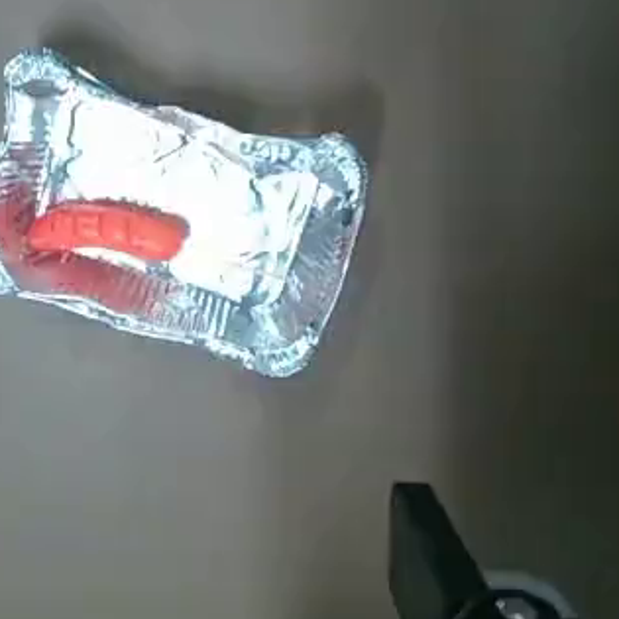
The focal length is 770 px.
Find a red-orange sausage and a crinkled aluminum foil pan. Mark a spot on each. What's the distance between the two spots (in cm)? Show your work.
Red-orange sausage: pixel (97, 232), depth ≈ 49.5 cm
Crinkled aluminum foil pan: pixel (246, 189), depth ≈ 47.1 cm
Gap in the image plane ≈ 9.9 cm
Depth gap = 49.5 - 47.1 = 2.4 cm
Distance = √(gap in the image plane² + depth gap²) = √(9.9² + 2.4²) = 10.2 cm
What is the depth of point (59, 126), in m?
0.470
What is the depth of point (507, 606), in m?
0.097
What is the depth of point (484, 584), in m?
0.110
